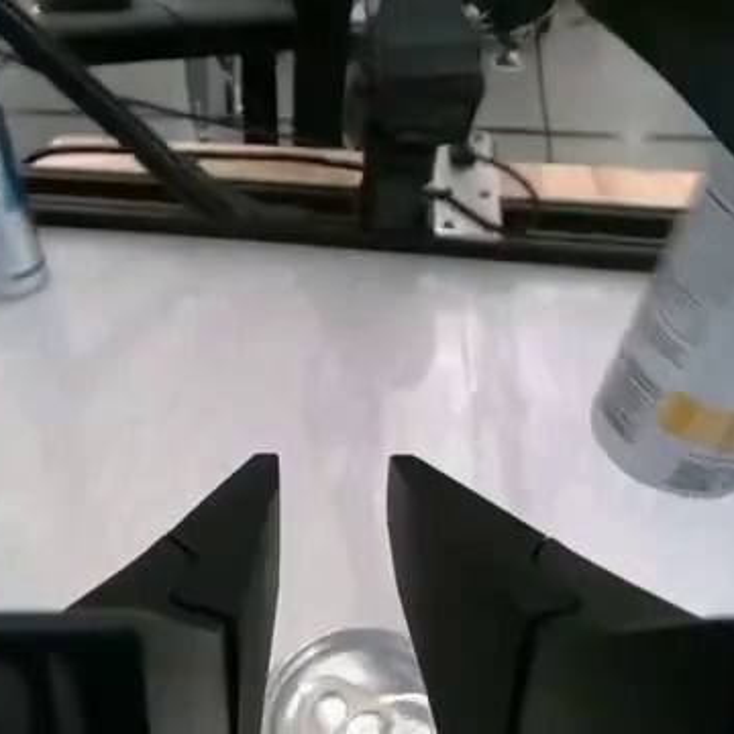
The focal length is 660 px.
### If the gripper moves 5.6 centimeters in the direction it points, is it still short of the silver can near (343, 690), or not?
no

### camera view, up or down, to get the fingers pointed at the silver can near (343, 690)
down

### left/right distance from the fingertips to the silver can near (343, 690)
right by 0.6 centimeters

